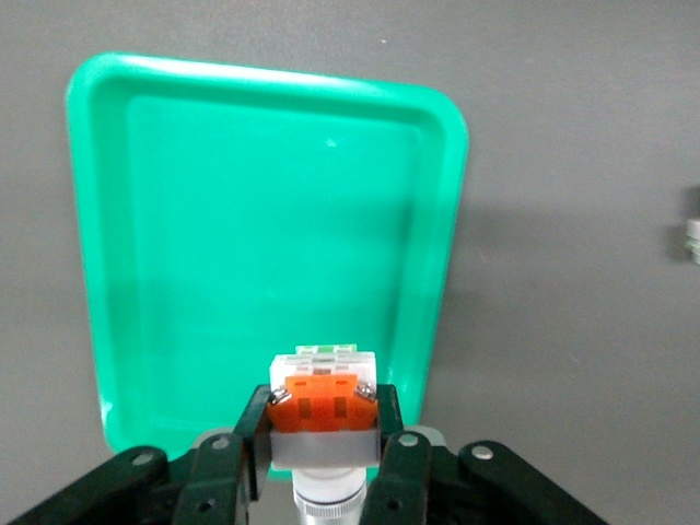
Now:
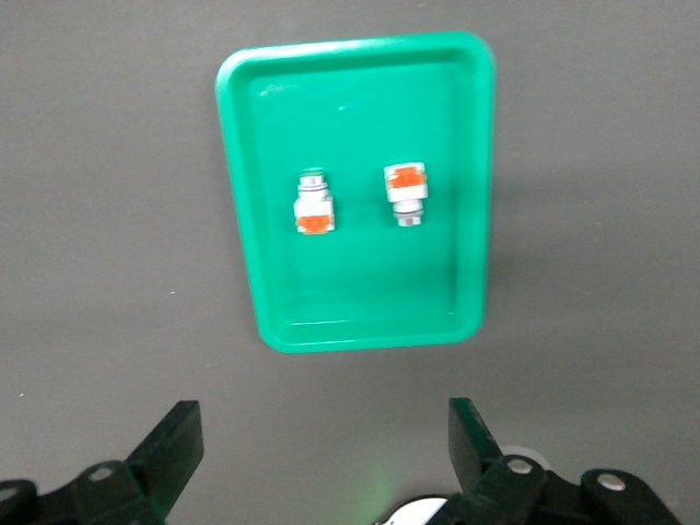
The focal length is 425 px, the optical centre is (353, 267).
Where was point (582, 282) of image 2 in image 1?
[539, 421]
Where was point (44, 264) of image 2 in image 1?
out of view
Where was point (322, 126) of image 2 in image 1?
[226, 176]
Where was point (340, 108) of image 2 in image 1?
[254, 158]
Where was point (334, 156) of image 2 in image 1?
[238, 219]
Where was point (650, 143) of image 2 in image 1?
[647, 270]
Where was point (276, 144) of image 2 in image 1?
[159, 190]
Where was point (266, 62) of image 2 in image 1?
[149, 78]
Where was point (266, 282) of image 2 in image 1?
[123, 370]
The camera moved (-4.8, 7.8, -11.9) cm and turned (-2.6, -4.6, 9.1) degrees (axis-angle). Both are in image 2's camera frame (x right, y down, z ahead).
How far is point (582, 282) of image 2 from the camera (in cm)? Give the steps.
Match in image 1: (539, 421)
Lens distortion: small
Without the rotation = (539, 421) rotated by (2.6, 4.6, -9.1) degrees = (600, 371)
Parallax in y = 371 − 282 = 89 px
Pixels from centre = 371 − 267 = 104 px
Depth = (focal length × move down − pixels from centre × move ahead) ÷ parallax = (425 × 7.8 − 104 × (-11.9)) ÷ 89 = (3315 − (-1237.6)) ÷ 89 = 4552.6 ÷ 89 = 51.2 cm
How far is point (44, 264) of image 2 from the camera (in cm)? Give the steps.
Match in image 1: out of view, so can't triangulate
Depth ≈ 49.7 cm
